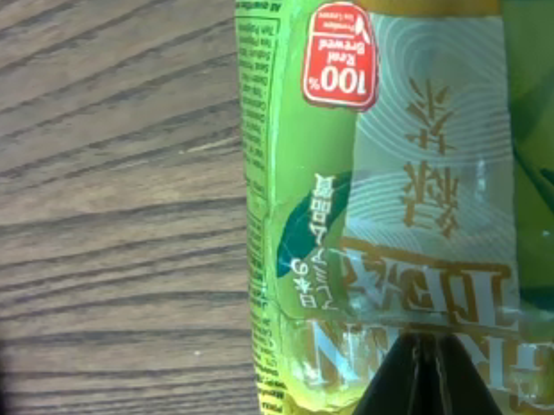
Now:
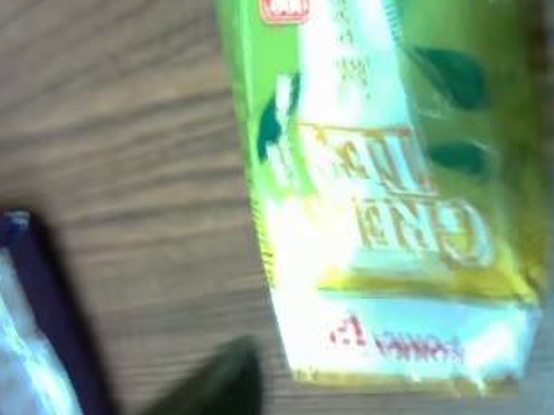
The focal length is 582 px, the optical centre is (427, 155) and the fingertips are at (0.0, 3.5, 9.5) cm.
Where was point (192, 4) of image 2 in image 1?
[209, 88]
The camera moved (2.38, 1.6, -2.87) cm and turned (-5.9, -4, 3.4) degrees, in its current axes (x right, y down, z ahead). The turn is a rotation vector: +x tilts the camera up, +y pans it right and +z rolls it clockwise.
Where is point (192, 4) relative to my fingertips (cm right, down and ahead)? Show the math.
Same point in image 1: (209, 88)
Lens distortion: small
With the camera's turn undone = (209, 88) rotated by (5.9, 4, -3.4) degrees = (246, 41)
Disparity in x = 246 - 192 = 54 px
Pixels from centre = 246 - 427 = -181 px
Depth = (focal length × move right - pixels from centre × move ahead) / disparity = (582 × 2.38 - (-181) × (-2.87)) / 54 = (1385.16 - 519.47) / 54 = 865.69 / 54 = 16.0 cm
Right of the camera = (x - centre x) × depth / focal length = (192 - 427) × 16.0 / 582 = -6.5 cm
Down from the camera = (y - centre y) × depth / focal length = (4 - 155) × 16.0 / 582 = -4.2 cm
Offset = (right, down, depth) - fingertips = (-6.5, -4.2, 16.0) - (0.0, 3.5, 9.5) = (-6.5, -7.7, 6.5) cm
Between the fingers? no
